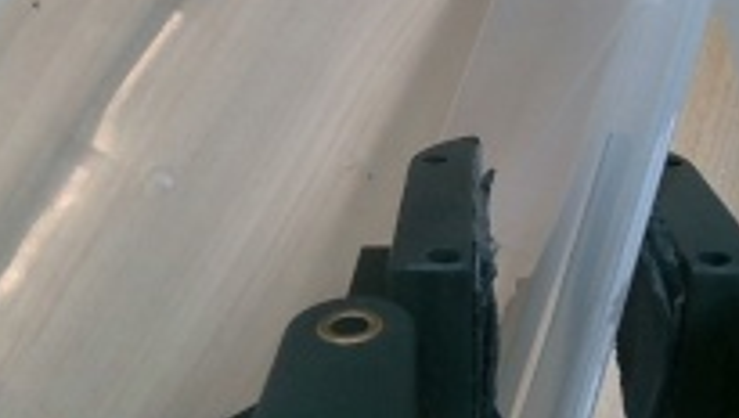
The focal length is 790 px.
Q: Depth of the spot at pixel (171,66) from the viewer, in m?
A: Maybe 0.190 metres.
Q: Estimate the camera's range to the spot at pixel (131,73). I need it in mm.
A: 189 millimetres.
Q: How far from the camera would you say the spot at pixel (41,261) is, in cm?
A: Roughly 17.1 centimetres from the viewpoint.
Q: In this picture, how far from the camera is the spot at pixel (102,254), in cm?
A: Somewhere near 17.2 centimetres.
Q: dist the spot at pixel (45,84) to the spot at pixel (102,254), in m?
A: Straight line: 0.043 metres.
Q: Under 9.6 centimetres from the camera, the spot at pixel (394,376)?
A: Yep.
